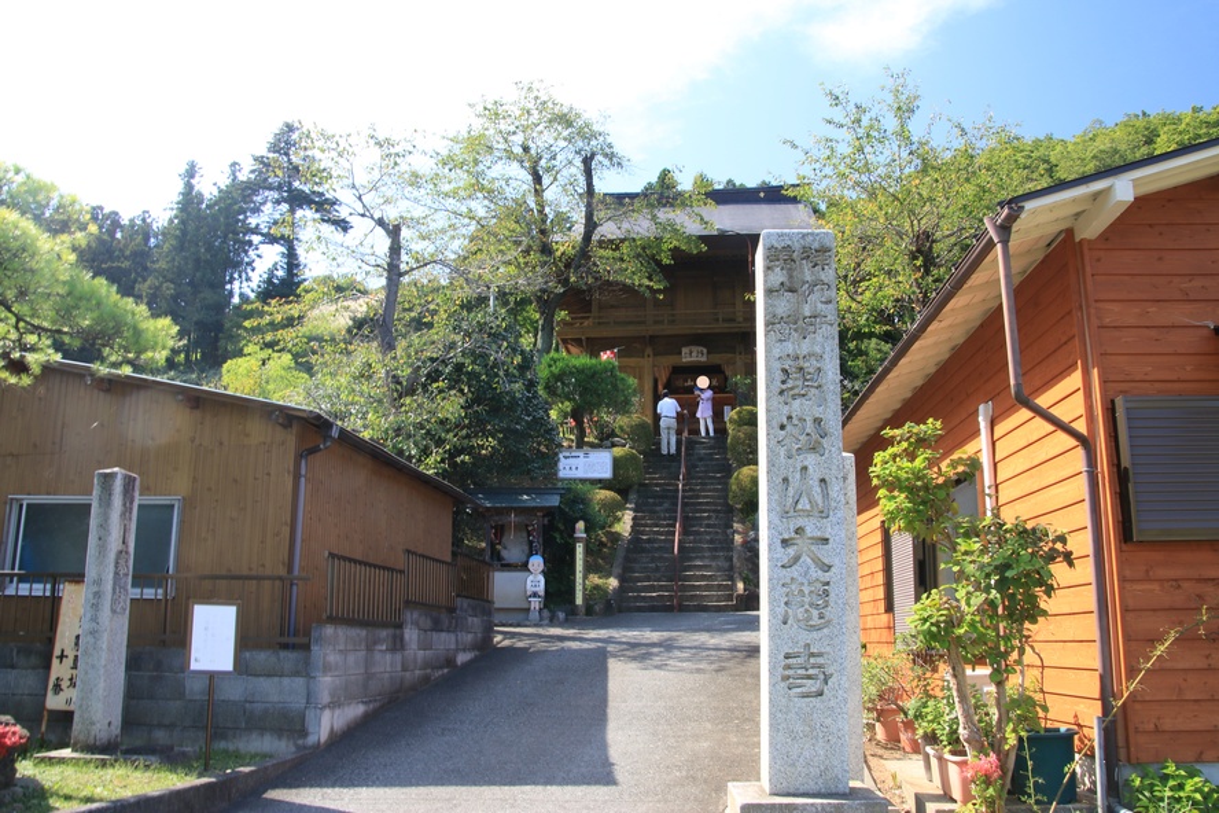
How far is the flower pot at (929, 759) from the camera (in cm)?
712.5
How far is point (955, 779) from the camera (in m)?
6.441
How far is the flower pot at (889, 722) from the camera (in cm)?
902.3
